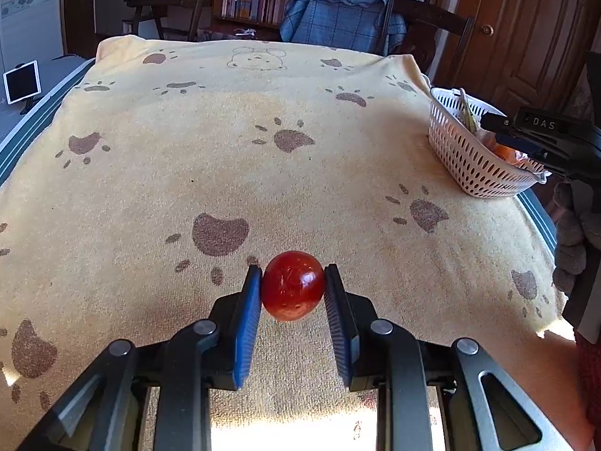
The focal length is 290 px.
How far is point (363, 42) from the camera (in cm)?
122.1
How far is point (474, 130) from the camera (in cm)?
33.5
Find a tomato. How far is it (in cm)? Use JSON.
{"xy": [293, 286], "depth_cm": 11.2}
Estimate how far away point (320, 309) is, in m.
0.17
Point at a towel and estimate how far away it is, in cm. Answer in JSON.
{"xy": [156, 181], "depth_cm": 23.2}
